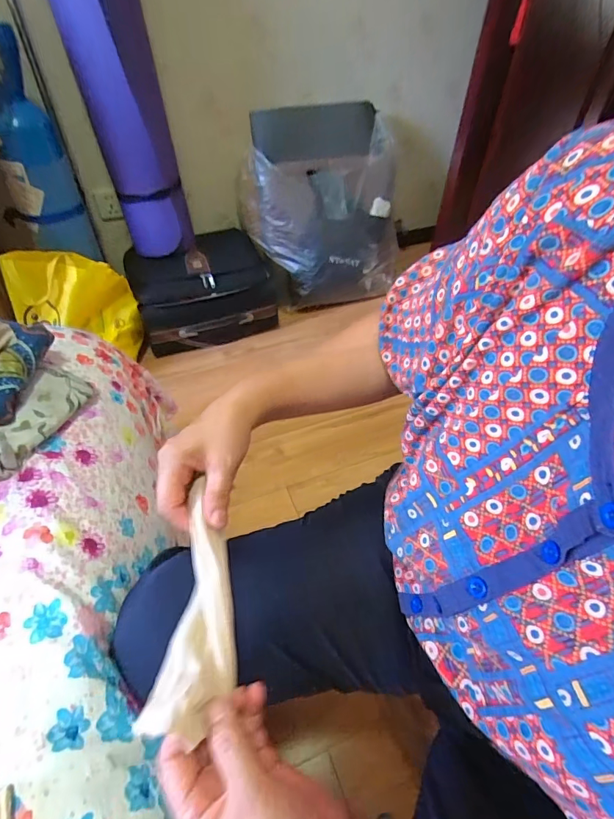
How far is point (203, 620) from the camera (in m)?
0.301
